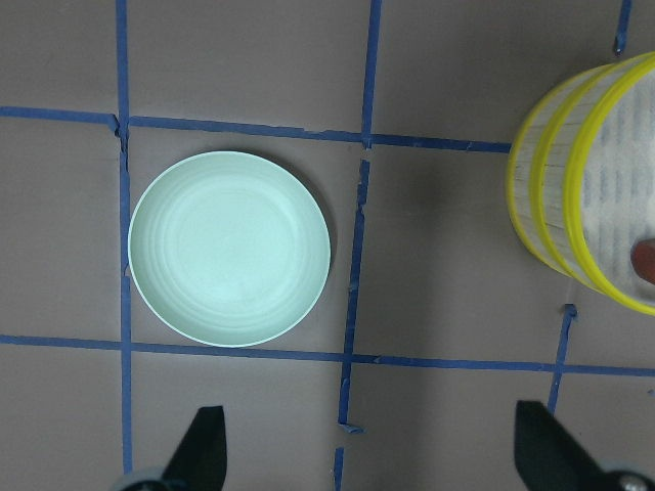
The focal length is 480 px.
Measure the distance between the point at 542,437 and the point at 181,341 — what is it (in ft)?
1.508

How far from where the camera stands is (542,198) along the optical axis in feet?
1.351

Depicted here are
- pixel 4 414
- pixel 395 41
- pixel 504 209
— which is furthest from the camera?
pixel 4 414

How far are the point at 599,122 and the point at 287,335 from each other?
36.1 centimetres

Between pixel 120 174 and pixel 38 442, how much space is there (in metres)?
0.340

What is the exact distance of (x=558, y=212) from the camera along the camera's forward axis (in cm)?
39.7

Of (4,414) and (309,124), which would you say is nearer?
(309,124)

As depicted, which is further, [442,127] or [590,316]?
[590,316]

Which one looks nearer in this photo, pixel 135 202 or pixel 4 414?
pixel 135 202

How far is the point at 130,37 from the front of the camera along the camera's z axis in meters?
0.447

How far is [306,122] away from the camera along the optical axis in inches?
18.58

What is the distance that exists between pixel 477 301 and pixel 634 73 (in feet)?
0.867

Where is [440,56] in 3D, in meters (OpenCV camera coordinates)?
(0.100, -0.181, 0.458)

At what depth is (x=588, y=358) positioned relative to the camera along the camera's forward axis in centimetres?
55.0

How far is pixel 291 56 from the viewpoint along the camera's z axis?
0.455 meters

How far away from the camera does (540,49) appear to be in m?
0.457

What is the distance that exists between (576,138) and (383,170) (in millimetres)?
180

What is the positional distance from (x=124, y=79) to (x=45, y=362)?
32.3cm

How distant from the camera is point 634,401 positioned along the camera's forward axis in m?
0.568

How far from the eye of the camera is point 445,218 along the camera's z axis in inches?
19.77

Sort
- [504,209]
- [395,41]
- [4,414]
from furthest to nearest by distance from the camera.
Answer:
[4,414] > [504,209] > [395,41]

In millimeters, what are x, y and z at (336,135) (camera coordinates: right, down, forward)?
(0, -110, 476)

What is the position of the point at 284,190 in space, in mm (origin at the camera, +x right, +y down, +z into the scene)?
(-53, -55, 483)
